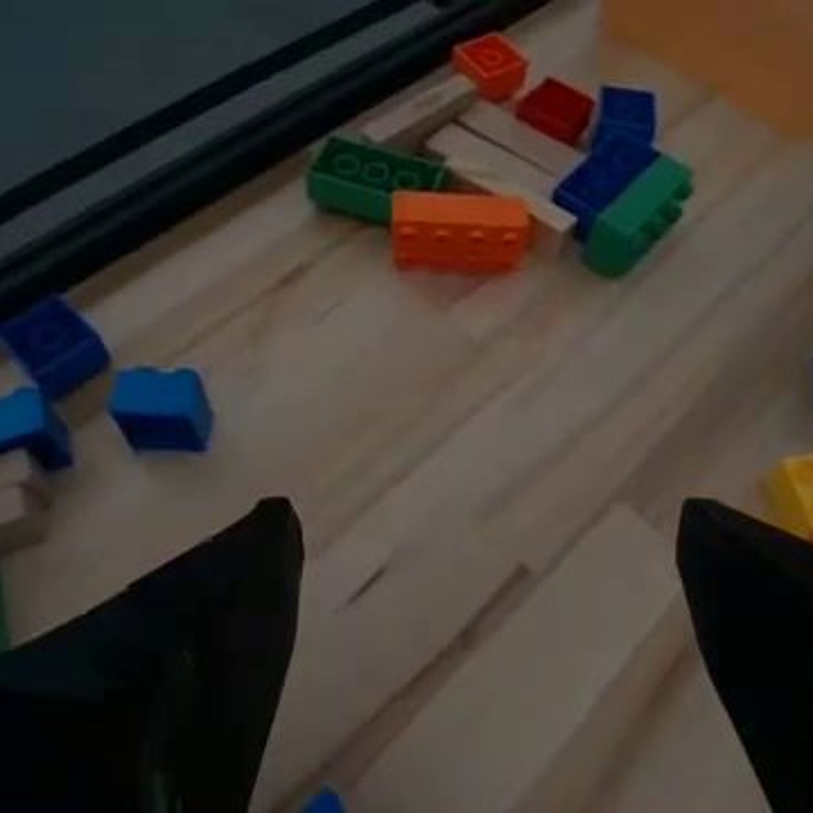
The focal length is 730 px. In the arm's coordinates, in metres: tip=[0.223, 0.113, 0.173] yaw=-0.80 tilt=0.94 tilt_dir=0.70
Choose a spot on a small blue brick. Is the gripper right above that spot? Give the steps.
Small blue brick: pixel (161, 409)
Going straight down, the gripper lands at: (414, 746)
Offset right in the image ~ -0.101 m
Offset up in the image ~ 0.112 m
Image right, in the arm's axes = (cos(yaw), sin(yaw)) = (cos(-0.80), sin(-0.80)) = (0.697, -0.717)
Image up, in the arm's axes = (-sin(yaw), cos(yaw)) = (0.717, 0.697)
Move = offset right * image right + offset up * image up = -0.101 * (0.697, -0.717) + 0.112 * (0.717, 0.697) = (0.010, 0.150) m
Goal = tip + move = (0.223, 0.113) + (0.010, 0.150) = (0.233, 0.263) m
Length of the move = sqrt(0.010**2 + 0.150**2) = 0.150 m
Lined up (within 0.02 m)? 0.150 >= 0.02, so no
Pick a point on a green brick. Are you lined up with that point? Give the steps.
Green brick: pixel (362, 172)
Going straight down, the gripper lands at: (414, 746)
Offset right in the image ~ -0.033 m
Offset up in the image ~ 0.266 m
Image right, in the arm's axes = (cos(yaw), sin(yaw)) = (cos(-0.80), sin(-0.80)) = (0.697, -0.717)
Image up, in the arm's axes = (-sin(yaw), cos(yaw)) = (0.717, 0.697)
Move = offset right * image right + offset up * image up = -0.033 * (0.697, -0.717) + 0.266 * (0.717, 0.697) = (0.168, 0.209) m
Goal = tip + move = (0.223, 0.113) + (0.168, 0.209) = (0.391, 0.322) m
Length of the move = sqrt(0.168**2 + 0.209**2) = 0.268 m
Lined up (within 0.02 m)? 0.268 >= 0.02, so no
